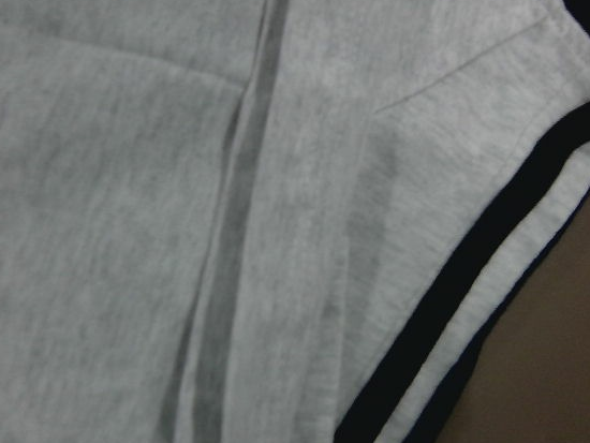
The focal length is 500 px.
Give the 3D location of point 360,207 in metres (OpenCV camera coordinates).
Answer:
(0.020, -0.004, 0.153)

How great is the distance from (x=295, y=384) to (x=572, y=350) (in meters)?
0.097

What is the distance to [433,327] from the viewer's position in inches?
6.16

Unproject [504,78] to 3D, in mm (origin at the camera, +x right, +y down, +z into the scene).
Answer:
(69, -47, 163)

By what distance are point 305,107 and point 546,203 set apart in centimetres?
8.6

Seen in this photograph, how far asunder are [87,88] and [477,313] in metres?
0.136

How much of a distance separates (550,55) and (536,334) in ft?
0.308

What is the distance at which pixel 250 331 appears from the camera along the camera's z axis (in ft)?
0.473

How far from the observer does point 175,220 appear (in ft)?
0.471

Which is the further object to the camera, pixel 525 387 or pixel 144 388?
pixel 525 387

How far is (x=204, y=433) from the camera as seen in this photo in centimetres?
14.1

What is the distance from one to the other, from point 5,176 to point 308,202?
0.083m

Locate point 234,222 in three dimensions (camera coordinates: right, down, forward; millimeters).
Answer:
(-18, 0, 146)

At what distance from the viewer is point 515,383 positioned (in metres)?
0.164

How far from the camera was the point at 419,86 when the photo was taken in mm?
157

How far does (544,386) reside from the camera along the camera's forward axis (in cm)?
16.6

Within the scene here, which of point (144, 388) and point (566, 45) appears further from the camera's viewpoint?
point (566, 45)

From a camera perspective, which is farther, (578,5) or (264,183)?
(578,5)

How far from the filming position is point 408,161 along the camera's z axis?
0.512ft

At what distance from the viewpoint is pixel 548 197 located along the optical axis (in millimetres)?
163

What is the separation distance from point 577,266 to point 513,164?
4.3cm
